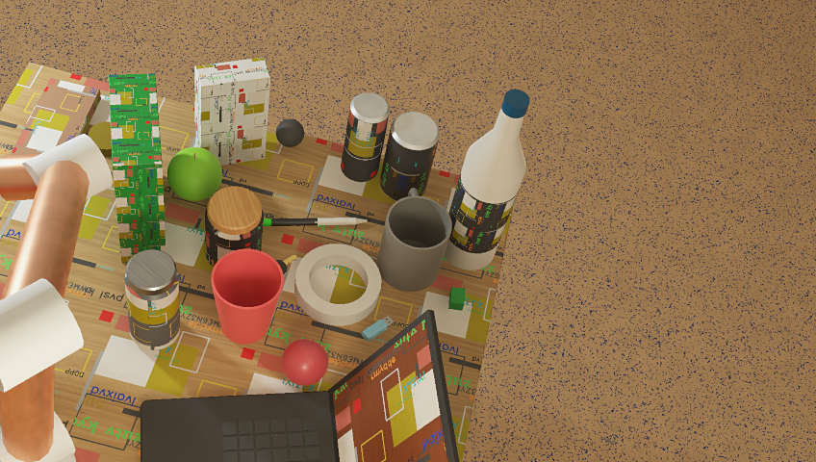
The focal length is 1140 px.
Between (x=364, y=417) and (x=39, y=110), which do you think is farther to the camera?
(x=39, y=110)

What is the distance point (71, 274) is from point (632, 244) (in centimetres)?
164.8

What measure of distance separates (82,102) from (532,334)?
130.8 centimetres

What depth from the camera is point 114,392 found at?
1.357 m

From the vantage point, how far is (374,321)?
1.467m

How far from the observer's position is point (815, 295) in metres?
2.766

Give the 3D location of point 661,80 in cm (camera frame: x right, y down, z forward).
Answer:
(69.2, -41.1, 312.1)

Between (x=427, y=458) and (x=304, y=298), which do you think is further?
(x=304, y=298)

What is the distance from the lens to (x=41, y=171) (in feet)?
3.941

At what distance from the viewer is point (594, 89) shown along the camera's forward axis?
3063 mm

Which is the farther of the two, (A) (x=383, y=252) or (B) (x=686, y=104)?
(B) (x=686, y=104)

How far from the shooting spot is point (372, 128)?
149.8 centimetres

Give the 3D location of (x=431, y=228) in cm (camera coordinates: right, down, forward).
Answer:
(3.1, -0.3, 151.0)

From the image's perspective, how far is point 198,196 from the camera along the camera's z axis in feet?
4.930

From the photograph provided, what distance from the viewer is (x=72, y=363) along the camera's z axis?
137.1 centimetres

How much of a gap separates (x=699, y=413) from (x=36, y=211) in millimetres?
1794

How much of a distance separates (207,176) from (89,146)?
0.902ft
